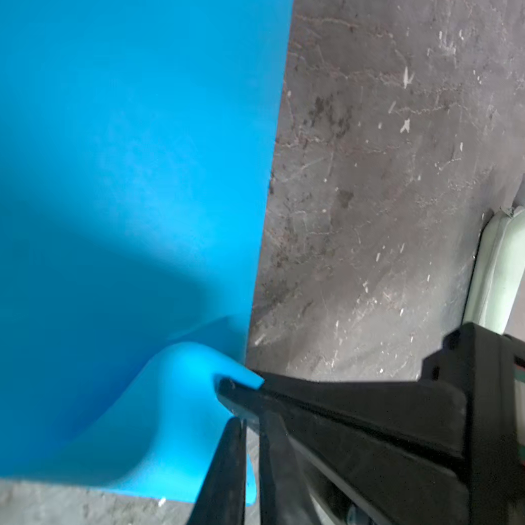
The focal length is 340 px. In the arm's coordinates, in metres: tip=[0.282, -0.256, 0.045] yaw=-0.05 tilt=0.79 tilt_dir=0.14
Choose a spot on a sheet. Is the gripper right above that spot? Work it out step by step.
Sheet: pixel (34, 193)
Going straight down, the gripper lands at: (183, 381)
Offset right in the image ~ -0.032 m
Offset up in the image ~ 0.064 m
Image right, in the arm's axes = (cos(yaw), sin(yaw)) = (cos(-0.05), sin(-0.05)) = (0.999, -0.050)
Image up, in the arm's axes = (-sin(yaw), cos(yaw)) = (0.050, 0.999)
Move = offset right * image right + offset up * image up = -0.032 * (0.999, -0.050) + 0.064 * (0.050, 0.999) = (-0.029, 0.066) m
Target = tip + move = (0.282, -0.256) + (-0.029, 0.066) = (0.253, -0.190) m
Length of the move = sqrt((-0.029)**2 + 0.066**2) = 0.072 m
Lined up (within 0.02 m)? 0.072 >= 0.02, so no
